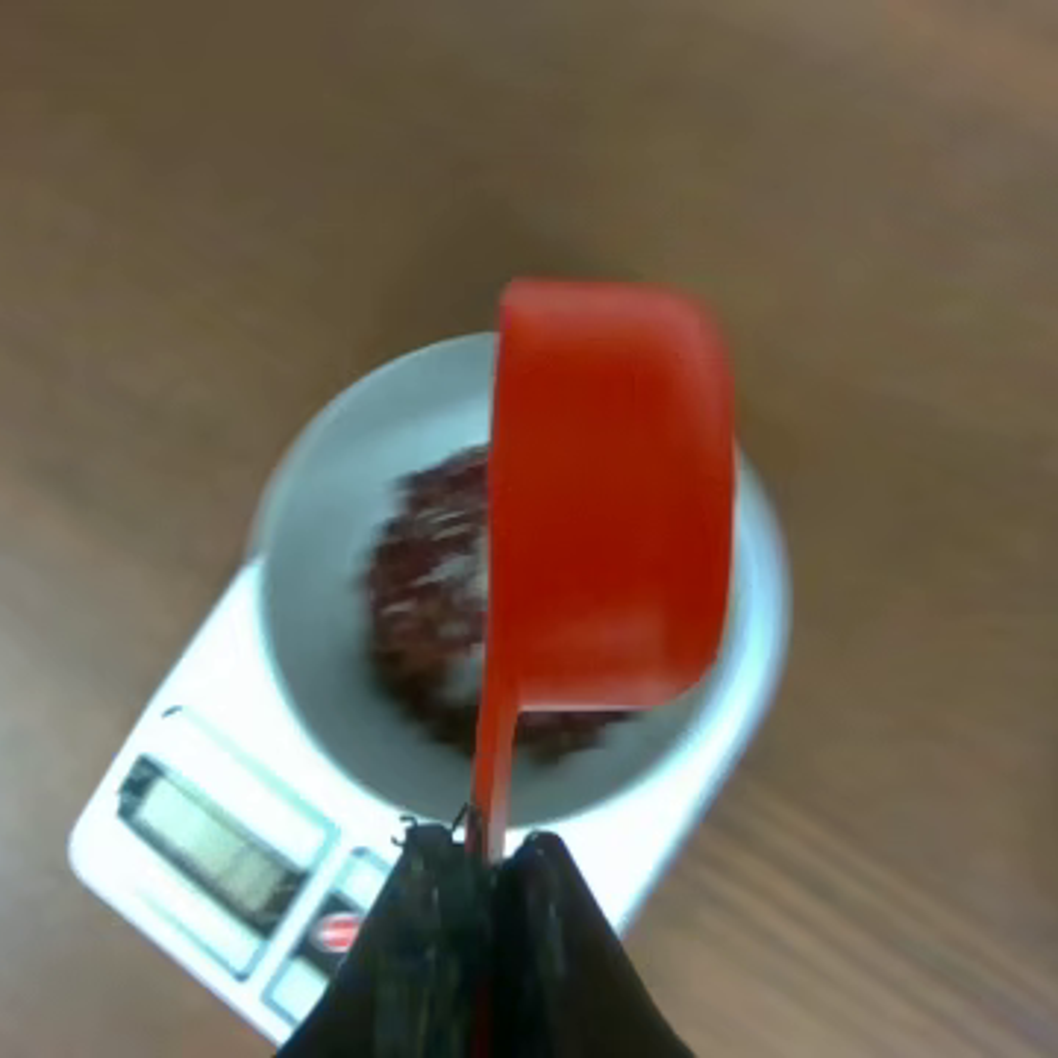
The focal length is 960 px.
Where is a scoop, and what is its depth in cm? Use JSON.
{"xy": [612, 386], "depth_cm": 10.2}
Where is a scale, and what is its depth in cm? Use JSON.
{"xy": [271, 774], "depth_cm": 28.8}
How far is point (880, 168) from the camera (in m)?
0.33
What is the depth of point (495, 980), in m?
0.08
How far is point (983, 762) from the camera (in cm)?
28.0
